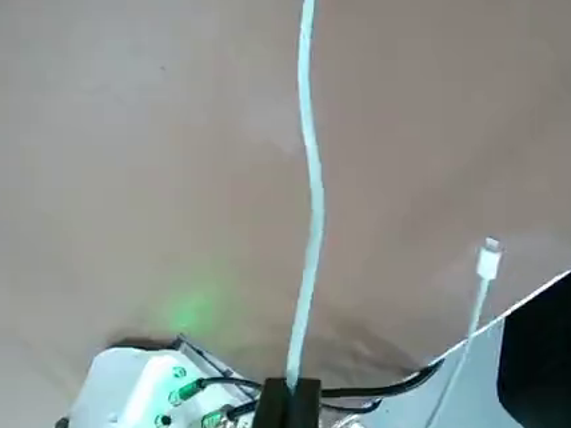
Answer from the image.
Using depth, how far is pixel (142,427) from pixel (287,278) (cm)? Around 21.1 cm.
How far apart, point to point, are pixel (24,59) and pixel (180,123) (cm)? ~13.8 cm
What distance is pixel (278,182) from the camera at (cm)? It's roughly 43.9 cm from the lens.
Give me the depth of pixel (180,123). Report lengths in cm. Roughly 43.4 cm.
Verify: pixel (544,394) has smaller depth from the camera than pixel (499,256). no
Quick one: depth of pixel (287,278) (cm)? I'd estimate 48.9 cm.
Estimate how far pixel (499,256) lies from pixel (278,182) in the physical scene. Report lengths in cm. That's roughly 19.5 cm.
Looking at this photo, what's the depth of pixel (24,59) (cm)? It's about 44.2 cm away.
